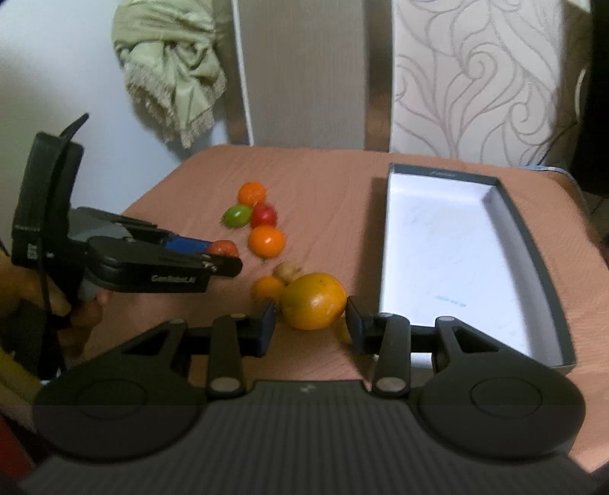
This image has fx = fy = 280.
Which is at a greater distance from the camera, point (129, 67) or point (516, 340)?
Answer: point (129, 67)
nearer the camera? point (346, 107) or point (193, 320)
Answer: point (193, 320)
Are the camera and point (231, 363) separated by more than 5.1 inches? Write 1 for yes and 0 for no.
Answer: 0
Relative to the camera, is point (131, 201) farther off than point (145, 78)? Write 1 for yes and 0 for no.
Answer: 1
